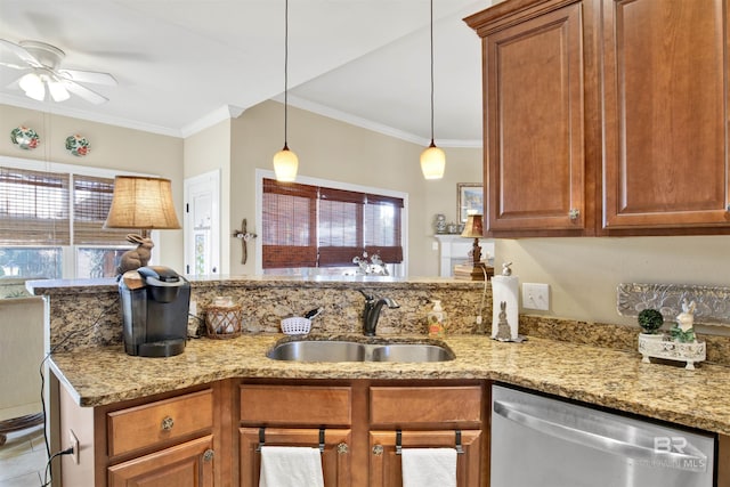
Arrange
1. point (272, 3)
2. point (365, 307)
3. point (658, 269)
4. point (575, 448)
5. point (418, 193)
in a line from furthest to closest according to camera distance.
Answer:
point (418, 193), point (272, 3), point (365, 307), point (658, 269), point (575, 448)

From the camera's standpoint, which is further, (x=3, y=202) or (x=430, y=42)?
(x=3, y=202)

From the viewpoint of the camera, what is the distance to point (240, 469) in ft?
4.62

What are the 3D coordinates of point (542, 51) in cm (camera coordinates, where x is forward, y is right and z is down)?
(152, 64, -70)

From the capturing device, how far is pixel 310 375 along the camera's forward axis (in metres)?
1.35

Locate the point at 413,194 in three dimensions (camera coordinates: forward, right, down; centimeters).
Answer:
(593, 69, -69)

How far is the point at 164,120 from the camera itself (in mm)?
4402

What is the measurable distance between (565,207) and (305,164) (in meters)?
3.50

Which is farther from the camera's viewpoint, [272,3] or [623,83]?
[272,3]

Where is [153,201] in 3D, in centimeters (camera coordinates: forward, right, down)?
(188, -95, -19)

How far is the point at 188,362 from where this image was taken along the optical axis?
1.45 meters

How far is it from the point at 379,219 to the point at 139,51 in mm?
3328

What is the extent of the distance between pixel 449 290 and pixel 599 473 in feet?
2.98

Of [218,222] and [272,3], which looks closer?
[272,3]

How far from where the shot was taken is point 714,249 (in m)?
1.41

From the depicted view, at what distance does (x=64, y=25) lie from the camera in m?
2.57

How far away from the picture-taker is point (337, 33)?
104 inches

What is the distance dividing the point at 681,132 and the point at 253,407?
5.19 ft

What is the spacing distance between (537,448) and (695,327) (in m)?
0.73

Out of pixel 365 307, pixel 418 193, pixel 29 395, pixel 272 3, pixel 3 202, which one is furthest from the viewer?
pixel 418 193

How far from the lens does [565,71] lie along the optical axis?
1.46 meters

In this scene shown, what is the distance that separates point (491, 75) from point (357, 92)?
2797mm

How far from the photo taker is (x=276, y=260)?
4.38 m
